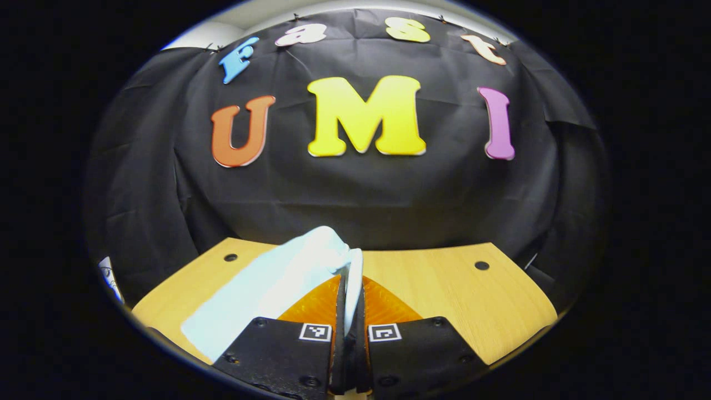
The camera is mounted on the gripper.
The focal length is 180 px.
> Depth of point x=257, y=124 from the viewer?
Around 48.9 cm.
> I'm trying to figure out if point x=274, y=111 or point x=206, y=231 is closer to the camera. Which?
Point x=274, y=111.
> What's the distance to point x=372, y=151 from the camera position?
Around 48.4 cm.
> Point x=393, y=299 or point x=424, y=149, farther from camera?
Point x=424, y=149.
> Point x=372, y=151 is how far from point x=424, y=149?
Around 15.2 cm.
> Quick sanity check: point x=433, y=129 more than 60 cm out from the camera?
No.
> Point x=206, y=231 is how far from point x=274, y=111?
Around 65.5 cm.
